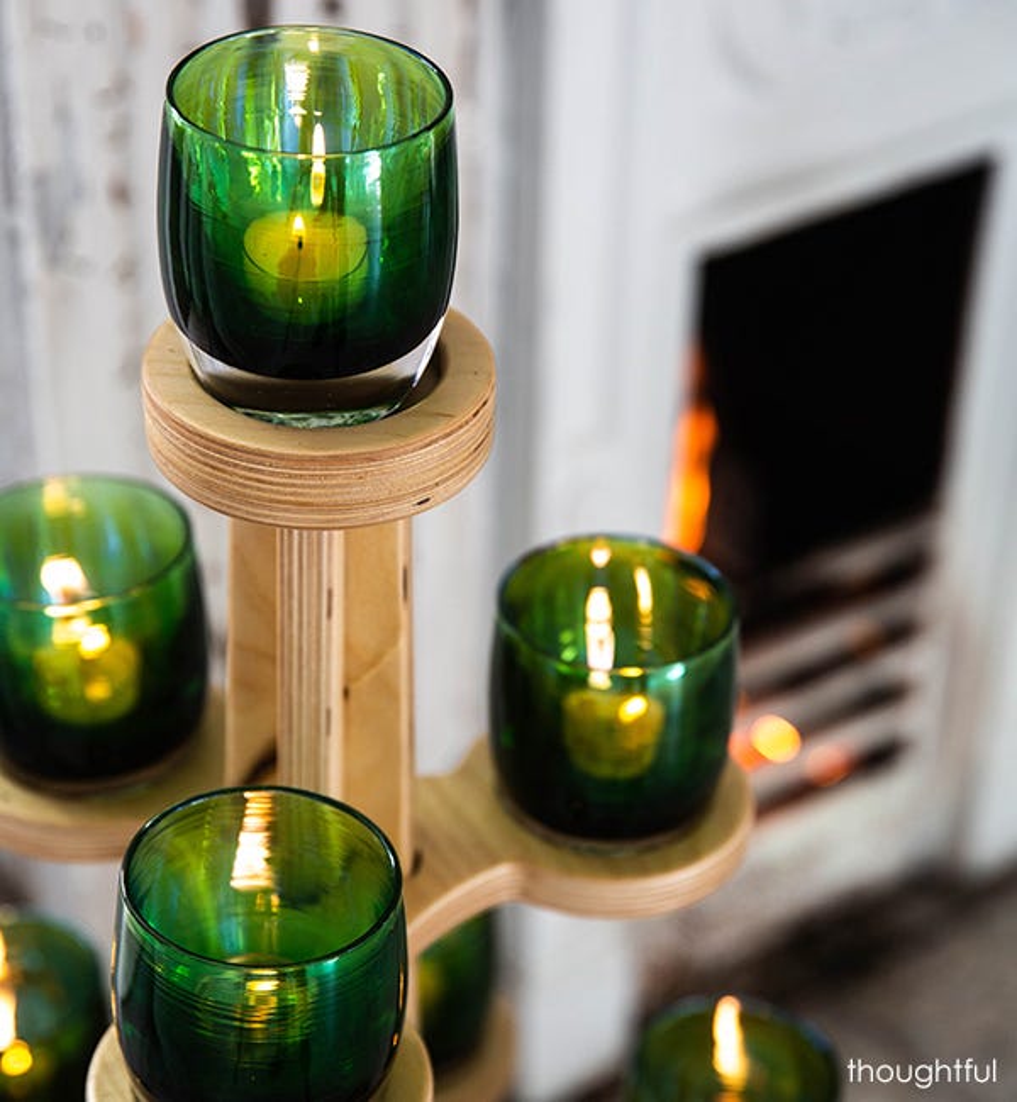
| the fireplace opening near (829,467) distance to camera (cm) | 206 |
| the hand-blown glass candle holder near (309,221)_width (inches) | 3 |
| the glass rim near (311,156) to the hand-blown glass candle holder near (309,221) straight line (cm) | 2 |
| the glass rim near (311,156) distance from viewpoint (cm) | 78 |
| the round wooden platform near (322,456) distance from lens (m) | 0.80 |
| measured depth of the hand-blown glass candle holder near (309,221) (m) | 0.79 |
